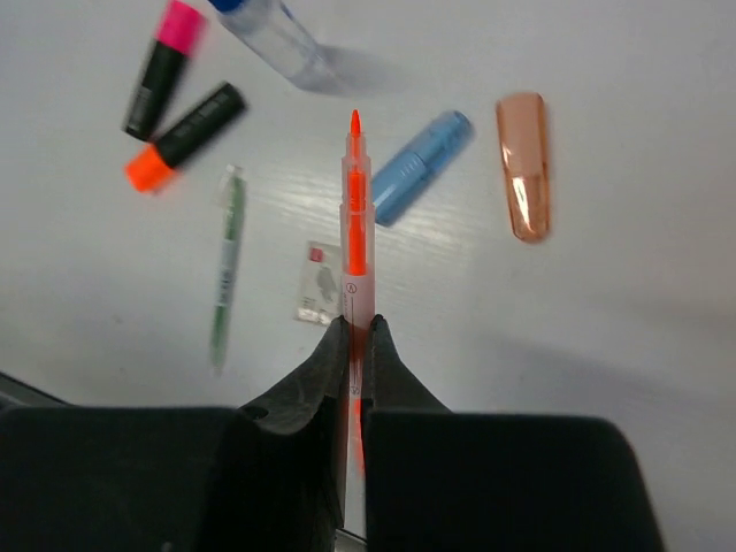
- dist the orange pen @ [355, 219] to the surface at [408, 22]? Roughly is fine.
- 22 cm
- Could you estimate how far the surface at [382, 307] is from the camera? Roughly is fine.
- 30 cm
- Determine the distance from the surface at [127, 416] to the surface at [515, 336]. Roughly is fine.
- 26 cm
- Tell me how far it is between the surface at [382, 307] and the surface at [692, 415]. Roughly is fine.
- 19 cm
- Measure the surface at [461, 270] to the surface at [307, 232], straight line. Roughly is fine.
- 11 cm
